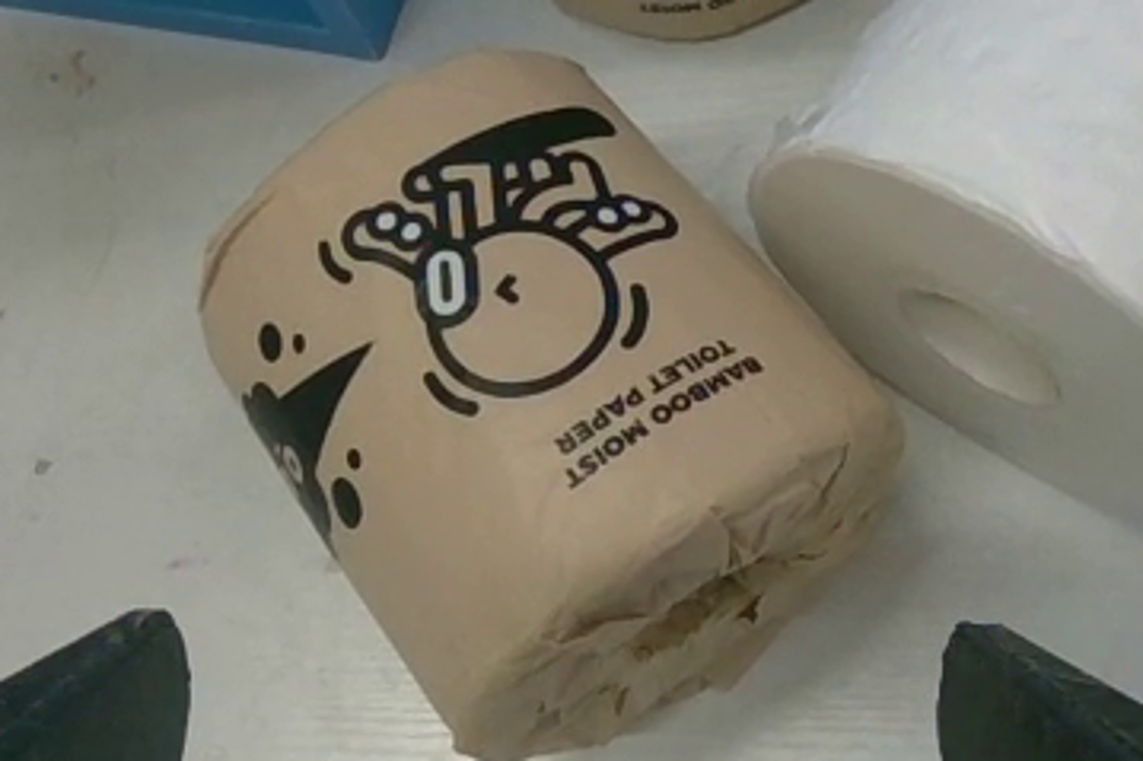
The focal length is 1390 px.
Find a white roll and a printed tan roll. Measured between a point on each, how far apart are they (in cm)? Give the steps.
White roll: pixel (1106, 183), depth ≈ 22.1 cm
Printed tan roll: pixel (581, 437), depth ≈ 23.7 cm
Difference across the image ≈ 9.3 cm
Depth difference = 23.7 - 22.1 = 1.6 cm
Distance = √(difference across the image² + depth difference²) = √(9.3² + 1.6²) = 9.4 cm
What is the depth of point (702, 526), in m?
0.233
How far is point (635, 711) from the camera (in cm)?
30.5
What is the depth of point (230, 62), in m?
0.408
